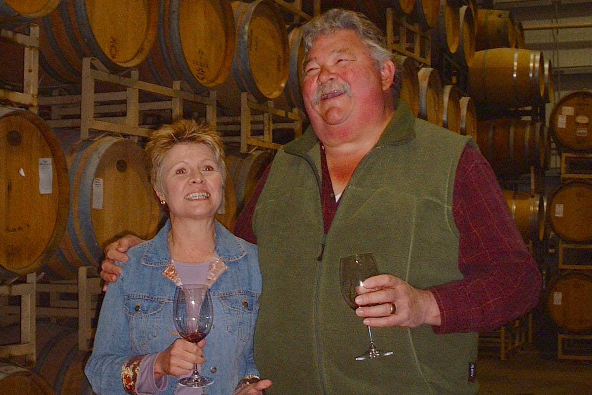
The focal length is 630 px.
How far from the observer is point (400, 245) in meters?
1.94

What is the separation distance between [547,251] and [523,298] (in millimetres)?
8243

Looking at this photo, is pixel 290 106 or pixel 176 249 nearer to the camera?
pixel 176 249

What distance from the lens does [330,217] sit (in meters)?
2.05

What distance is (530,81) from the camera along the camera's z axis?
8.39 metres

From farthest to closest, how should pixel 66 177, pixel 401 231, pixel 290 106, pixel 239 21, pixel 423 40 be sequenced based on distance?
pixel 423 40 → pixel 290 106 → pixel 239 21 → pixel 66 177 → pixel 401 231

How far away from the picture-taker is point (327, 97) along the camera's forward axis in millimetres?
2104

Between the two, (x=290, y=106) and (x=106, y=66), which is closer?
(x=106, y=66)

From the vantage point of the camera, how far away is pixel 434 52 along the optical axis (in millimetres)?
7645

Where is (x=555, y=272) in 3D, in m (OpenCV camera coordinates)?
(3.56, 1.03, 8.68)

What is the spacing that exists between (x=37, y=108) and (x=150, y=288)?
4.24 ft

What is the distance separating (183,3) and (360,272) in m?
2.63

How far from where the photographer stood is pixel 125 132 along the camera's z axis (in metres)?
3.49

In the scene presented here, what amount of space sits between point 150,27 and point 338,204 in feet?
6.58

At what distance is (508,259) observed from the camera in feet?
6.07

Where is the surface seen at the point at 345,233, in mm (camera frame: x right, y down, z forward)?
(154, 112, 1981)

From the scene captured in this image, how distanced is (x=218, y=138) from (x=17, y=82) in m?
1.67

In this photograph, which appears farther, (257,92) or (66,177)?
(257,92)

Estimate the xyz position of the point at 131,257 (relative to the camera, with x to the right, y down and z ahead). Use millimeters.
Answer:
(-550, 203, 2119)

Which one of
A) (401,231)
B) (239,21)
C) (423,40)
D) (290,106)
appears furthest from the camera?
(423,40)

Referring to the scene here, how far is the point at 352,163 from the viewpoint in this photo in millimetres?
2137

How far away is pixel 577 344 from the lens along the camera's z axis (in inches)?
338

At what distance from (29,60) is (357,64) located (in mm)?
1658
